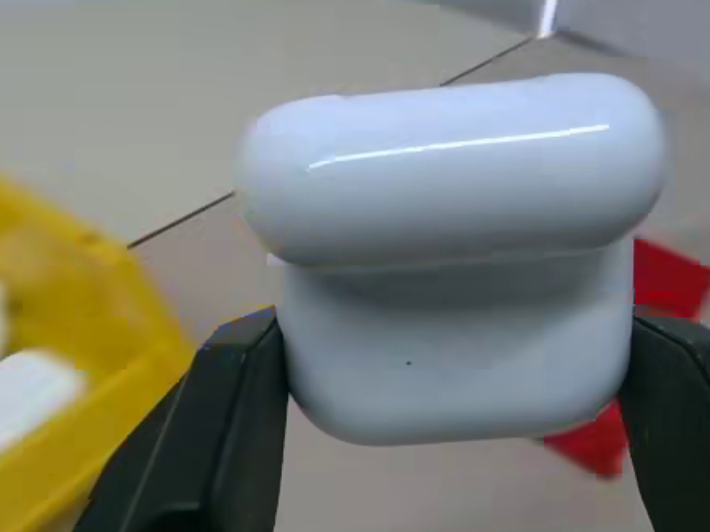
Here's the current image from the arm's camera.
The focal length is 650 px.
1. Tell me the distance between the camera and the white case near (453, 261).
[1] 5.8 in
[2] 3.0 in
[2] 3.0 in
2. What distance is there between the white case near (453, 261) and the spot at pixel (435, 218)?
0.3 in.
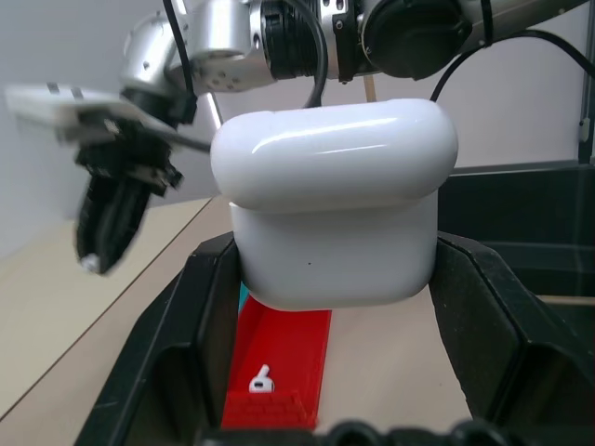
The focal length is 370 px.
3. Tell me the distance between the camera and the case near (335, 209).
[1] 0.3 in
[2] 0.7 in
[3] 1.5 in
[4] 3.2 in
[4] 3.2 in
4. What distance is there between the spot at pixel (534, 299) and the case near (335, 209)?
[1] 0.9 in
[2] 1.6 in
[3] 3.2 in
[2] 1.6 in
